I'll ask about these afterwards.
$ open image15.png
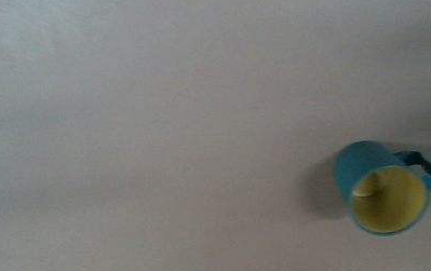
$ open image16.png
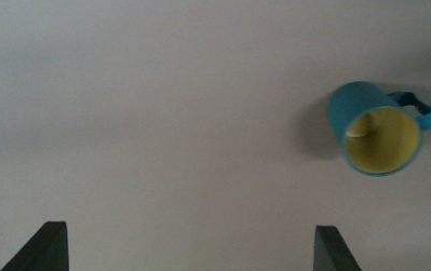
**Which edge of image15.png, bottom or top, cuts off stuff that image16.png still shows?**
bottom

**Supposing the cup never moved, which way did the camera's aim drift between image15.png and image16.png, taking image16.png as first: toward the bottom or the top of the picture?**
the top

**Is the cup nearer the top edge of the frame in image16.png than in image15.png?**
yes

